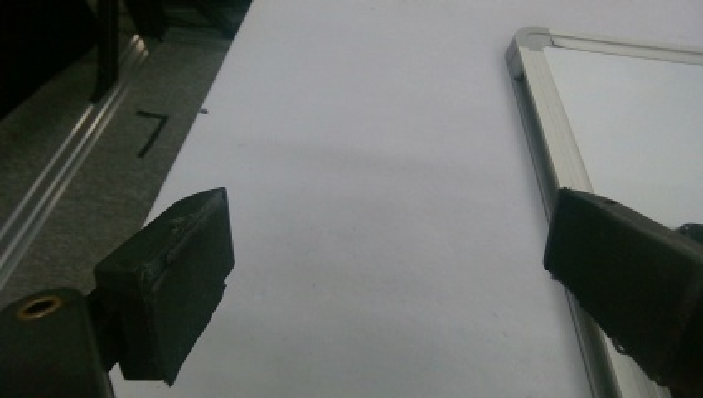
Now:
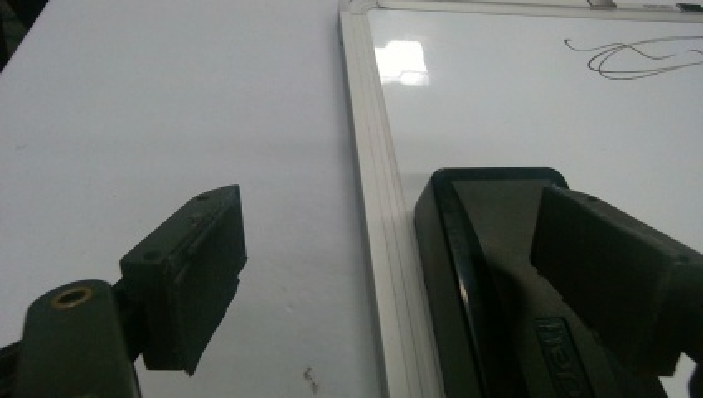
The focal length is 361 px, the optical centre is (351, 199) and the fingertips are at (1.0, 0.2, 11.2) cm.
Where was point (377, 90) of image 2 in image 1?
[569, 133]
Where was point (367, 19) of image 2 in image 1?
[544, 57]
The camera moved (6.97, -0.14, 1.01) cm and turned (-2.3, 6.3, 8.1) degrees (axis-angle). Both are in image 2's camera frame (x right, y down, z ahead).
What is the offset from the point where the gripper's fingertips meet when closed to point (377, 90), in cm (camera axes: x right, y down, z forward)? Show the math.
Match in image 1: (569, 133)
Lens distortion: small
With the camera's turn undone = (569, 133) rotated by (2.3, -6.3, -8.1) degrees = (508, 96)
Parallax in x = 508 - 377 = 131 px
Pixels from centre = 508 - 351 = 157 px
Depth = (focal length * move right - pixels from centre * move ahead) / parallax = (361 * 6.97 - 157 * 1.01) / 131 = (2516.17 - 158.57) / 131 = 2357.6 / 131 = 18.0 cm
Right of the camera = (x - centre x) * depth / focal length = (377 - 351) * 18.0 / 361 = 1.3 cm
Down from the camera = (y - centre y) * depth / focal length = (90 - 199) * 18.0 / 361 = -5.4 cm
Offset = (right, down, depth) - fingertips = (1.3, -5.4, 18.0) - (1.0, 0.2, 11.2) = (0.3, -5.6, 6.8) cm
Would closing now pinch that exact spot? no
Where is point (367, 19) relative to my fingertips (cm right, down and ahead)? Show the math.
Match in image 1: (544, 57)
Lens distortion: small
With the camera's turn undone = (544, 57) rotated by (2.3, -6.3, -8.1) degrees = (477, 25)
Parallax in x = 477 - 367 = 110 px
Pixels from centre = 477 - 351 = 126 px
Depth = (focal length * move right - pixels from centre * move ahead) / parallax = (361 * 6.97 - 126 * 1.01) / 110 = (2516.17 - 127.26) / 110 = 2388.91 / 110 = 21.7 cm
Right of the camera = (x - centre x) * depth / focal length = (367 - 351) * 21.7 / 361 = 1.0 cm
Down from the camera = (y - centre y) * depth / focal length = (19 - 199) * 21.7 / 361 = -10.8 cm
Offset = (right, down, depth) - fingertips = (1.0, -10.8, 21.7) - (1.0, 0.2, 11.2) = (0.0, -11.0, 10.5) cm
Would closing now pinch that exact spot? no
